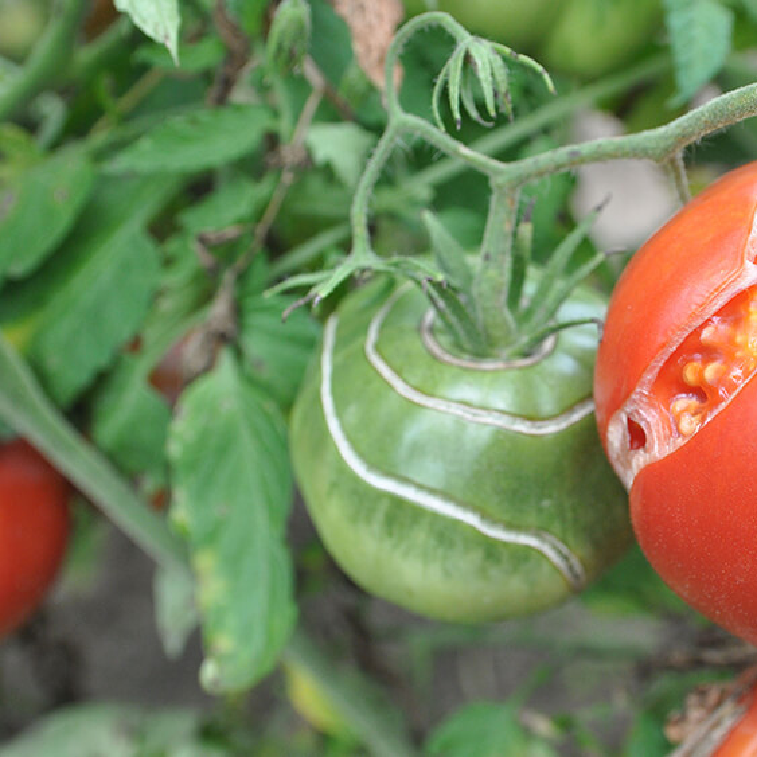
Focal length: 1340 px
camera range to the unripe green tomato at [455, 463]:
25 centimeters
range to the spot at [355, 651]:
40 centimeters
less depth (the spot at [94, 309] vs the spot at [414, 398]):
the spot at [414, 398]
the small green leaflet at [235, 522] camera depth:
30 centimeters
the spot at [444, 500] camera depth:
25 centimeters
